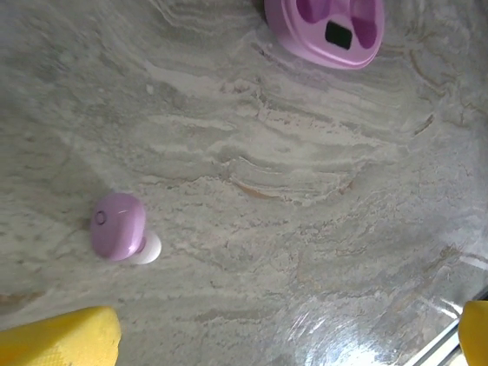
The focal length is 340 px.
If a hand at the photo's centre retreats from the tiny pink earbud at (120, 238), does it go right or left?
Right.
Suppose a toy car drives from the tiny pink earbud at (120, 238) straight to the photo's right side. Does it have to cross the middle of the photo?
Yes.
